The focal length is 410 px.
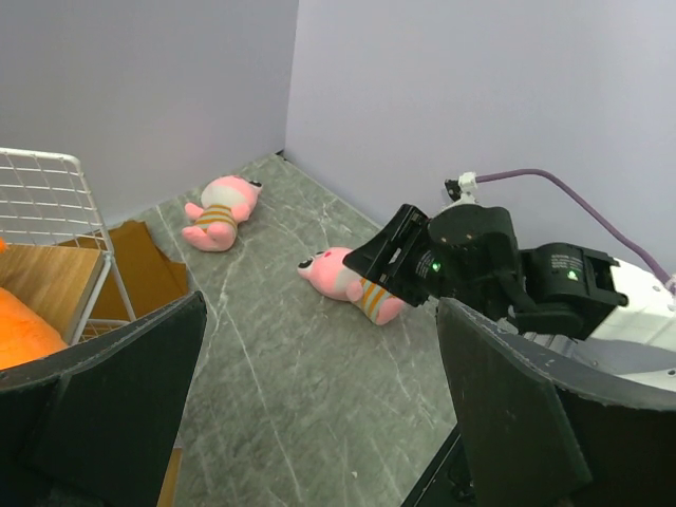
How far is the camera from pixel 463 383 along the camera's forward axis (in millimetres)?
118

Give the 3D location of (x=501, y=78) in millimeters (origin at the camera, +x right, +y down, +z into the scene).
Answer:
(258, -279, 644)

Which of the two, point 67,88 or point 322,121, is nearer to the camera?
point 67,88

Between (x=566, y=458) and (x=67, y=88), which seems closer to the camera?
(x=566, y=458)

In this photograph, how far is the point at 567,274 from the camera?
36.8 cm

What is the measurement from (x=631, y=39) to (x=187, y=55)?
664mm

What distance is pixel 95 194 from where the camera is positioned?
2.413 ft

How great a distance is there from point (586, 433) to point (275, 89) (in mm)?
964

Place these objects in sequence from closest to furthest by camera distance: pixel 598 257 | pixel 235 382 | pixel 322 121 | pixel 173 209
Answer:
pixel 598 257
pixel 235 382
pixel 173 209
pixel 322 121

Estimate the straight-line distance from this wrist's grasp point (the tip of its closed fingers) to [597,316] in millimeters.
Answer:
319

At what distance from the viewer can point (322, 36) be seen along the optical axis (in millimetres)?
825

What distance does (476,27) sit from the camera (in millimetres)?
631

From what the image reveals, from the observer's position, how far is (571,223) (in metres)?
0.683

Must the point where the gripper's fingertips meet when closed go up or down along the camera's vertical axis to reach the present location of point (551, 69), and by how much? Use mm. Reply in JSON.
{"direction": "up", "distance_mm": 288}

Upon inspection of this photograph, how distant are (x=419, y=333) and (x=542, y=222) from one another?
29.1 cm

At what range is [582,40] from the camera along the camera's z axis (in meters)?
0.552

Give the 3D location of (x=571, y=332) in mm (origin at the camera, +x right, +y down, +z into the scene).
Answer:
(210, 68, 365)

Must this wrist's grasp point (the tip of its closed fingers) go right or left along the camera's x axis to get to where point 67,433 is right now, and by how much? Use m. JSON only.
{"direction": "left", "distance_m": 0.043}

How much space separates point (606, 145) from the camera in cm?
59.4

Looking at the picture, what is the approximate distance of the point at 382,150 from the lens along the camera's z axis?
869 millimetres

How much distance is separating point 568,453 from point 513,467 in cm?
2.3

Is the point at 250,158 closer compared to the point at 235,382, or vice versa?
the point at 235,382

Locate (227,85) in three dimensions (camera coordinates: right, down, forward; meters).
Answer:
(-0.215, -0.339, 0.813)

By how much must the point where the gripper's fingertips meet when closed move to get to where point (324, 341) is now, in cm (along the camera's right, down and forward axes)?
(-1.4, 12.9, 56.4)

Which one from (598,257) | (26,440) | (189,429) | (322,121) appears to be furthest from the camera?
(322,121)

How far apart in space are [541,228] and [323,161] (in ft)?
1.688

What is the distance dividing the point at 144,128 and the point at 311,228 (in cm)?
36.9
